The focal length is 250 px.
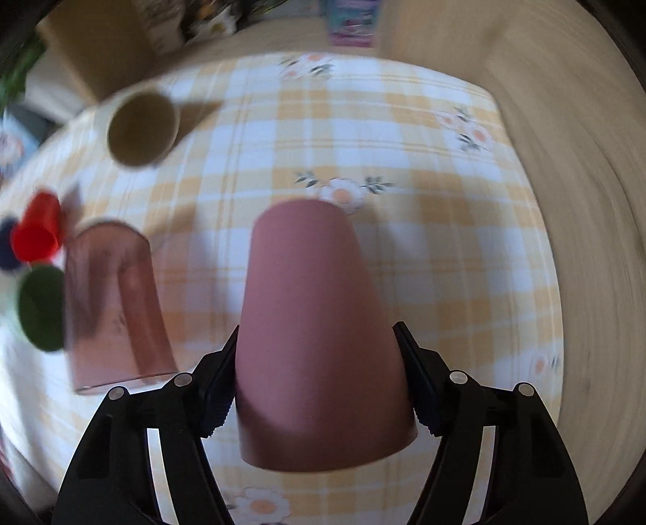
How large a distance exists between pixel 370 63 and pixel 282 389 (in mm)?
314

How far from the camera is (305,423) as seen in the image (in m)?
0.063

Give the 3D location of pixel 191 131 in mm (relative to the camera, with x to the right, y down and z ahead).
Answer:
(-119, -130, 187)

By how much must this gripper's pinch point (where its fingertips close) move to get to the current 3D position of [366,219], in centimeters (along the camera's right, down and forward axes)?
(3.2, -7.0, 3.6)

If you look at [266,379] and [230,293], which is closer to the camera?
[266,379]

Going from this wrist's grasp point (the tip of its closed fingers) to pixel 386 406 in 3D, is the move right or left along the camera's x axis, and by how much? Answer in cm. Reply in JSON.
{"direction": "right", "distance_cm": 2.1}

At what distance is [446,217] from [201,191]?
18.7 cm

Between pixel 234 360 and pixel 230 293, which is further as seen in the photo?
pixel 230 293

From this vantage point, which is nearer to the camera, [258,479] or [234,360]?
[234,360]

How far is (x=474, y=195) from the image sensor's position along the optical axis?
174 mm

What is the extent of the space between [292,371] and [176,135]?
0.767ft

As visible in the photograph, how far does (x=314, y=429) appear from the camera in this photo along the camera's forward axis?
62 mm

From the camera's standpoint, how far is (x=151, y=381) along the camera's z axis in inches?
5.26

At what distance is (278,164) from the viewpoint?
0.578 feet

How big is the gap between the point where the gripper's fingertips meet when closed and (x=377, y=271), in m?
0.057

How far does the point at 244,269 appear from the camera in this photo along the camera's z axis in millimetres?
155

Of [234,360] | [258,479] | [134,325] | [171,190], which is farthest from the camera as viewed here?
[171,190]

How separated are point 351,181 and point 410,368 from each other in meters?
0.135

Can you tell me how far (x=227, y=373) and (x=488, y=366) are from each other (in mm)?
169

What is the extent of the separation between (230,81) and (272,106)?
0.260 feet

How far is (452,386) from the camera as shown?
67 millimetres

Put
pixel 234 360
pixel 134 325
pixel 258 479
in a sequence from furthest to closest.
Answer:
1. pixel 134 325
2. pixel 258 479
3. pixel 234 360

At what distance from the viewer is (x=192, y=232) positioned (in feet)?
0.530

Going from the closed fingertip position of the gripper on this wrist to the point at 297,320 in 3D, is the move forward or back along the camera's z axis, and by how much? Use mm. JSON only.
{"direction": "back", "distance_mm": 46}

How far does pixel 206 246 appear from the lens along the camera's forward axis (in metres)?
0.159

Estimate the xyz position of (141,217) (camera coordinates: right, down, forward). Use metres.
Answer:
(-0.146, -0.042, 0.165)

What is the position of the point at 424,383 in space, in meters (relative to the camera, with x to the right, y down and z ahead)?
(0.036, 0.039, 0.073)
